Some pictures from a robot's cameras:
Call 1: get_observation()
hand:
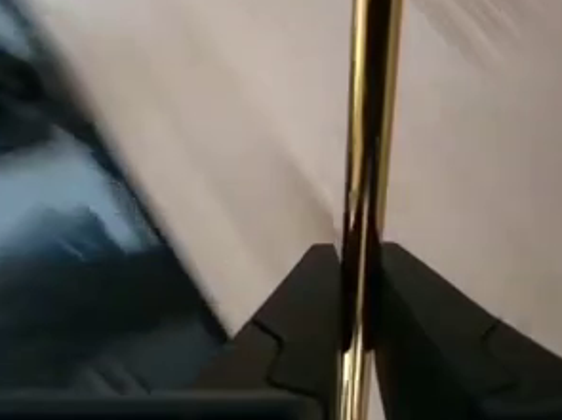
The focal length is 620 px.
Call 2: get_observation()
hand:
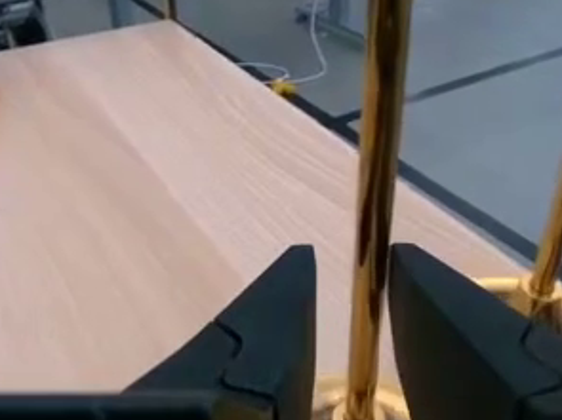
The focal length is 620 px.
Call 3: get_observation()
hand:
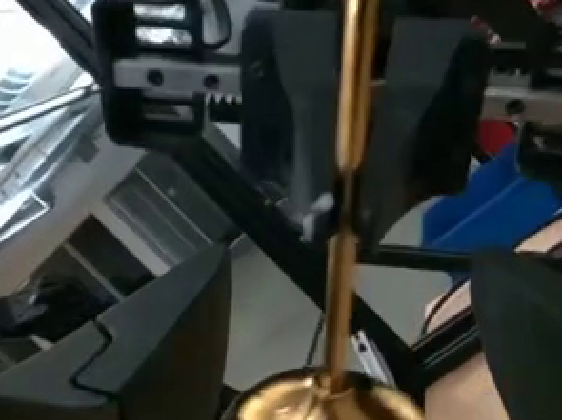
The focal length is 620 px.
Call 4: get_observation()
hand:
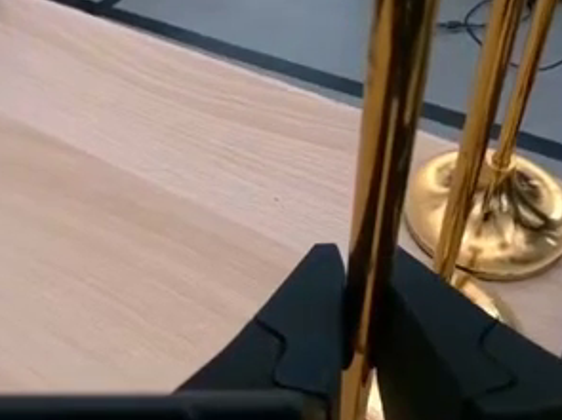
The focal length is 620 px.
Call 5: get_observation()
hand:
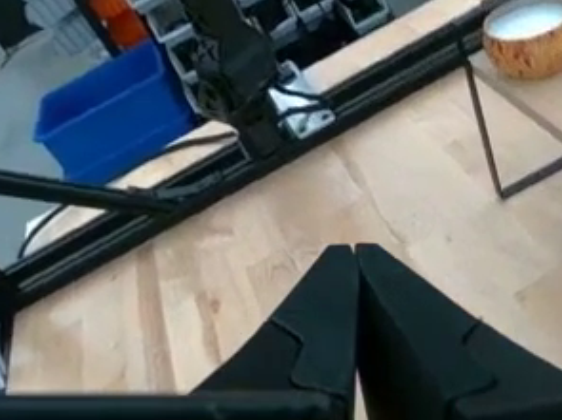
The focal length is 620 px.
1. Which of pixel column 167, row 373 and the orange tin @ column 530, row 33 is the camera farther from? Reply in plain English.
Pixel column 167, row 373 is further.
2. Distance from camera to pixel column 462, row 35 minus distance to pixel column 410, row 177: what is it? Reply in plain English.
It's 105 mm deeper.
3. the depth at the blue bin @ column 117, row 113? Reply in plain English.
Looks like 2213 mm.
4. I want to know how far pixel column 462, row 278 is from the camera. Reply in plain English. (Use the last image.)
Around 506 mm.
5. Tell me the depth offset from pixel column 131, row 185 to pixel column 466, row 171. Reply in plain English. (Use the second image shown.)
By about 1849 mm.
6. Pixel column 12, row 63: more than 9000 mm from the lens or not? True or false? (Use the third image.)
false
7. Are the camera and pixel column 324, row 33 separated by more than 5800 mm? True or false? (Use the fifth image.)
false
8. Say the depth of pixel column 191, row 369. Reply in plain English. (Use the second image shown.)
Estimated at 64 mm.
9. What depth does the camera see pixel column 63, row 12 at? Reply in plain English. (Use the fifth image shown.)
2512 mm from the camera.
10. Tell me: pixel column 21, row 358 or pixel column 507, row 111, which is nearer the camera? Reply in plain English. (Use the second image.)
The nearer one is pixel column 21, row 358.
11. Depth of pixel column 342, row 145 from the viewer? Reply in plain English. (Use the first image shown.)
Pixel column 342, row 145 sits about 181 mm away.
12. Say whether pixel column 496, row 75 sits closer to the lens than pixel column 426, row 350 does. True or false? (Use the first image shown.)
false
